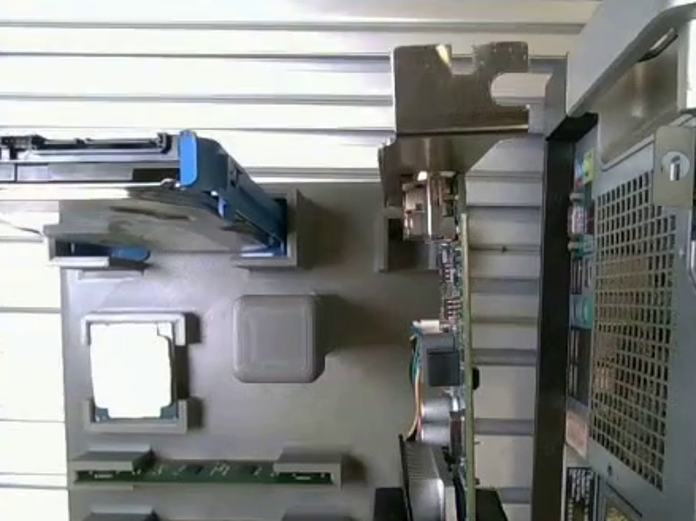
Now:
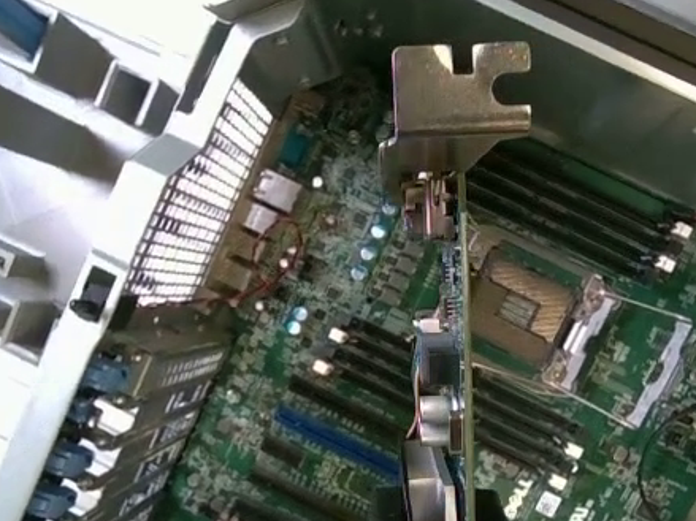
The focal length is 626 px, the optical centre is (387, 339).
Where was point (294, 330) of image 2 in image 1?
hidden
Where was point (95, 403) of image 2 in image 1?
out of view
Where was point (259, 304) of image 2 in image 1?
hidden
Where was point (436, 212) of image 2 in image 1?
moved
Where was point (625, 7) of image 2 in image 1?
out of view
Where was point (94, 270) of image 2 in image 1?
out of view
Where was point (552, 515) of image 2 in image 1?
out of view
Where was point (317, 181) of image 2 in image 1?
hidden
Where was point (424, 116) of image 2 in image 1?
moved
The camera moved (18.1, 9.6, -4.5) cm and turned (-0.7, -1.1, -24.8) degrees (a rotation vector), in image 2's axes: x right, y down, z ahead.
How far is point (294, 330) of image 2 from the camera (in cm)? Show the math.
Match in image 1: hidden, so can't triangulate
Depth by eye ≈ 36.4 cm
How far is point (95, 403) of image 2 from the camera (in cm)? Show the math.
Match in image 1: out of view, so can't triangulate
Depth by eye ≈ 26.9 cm
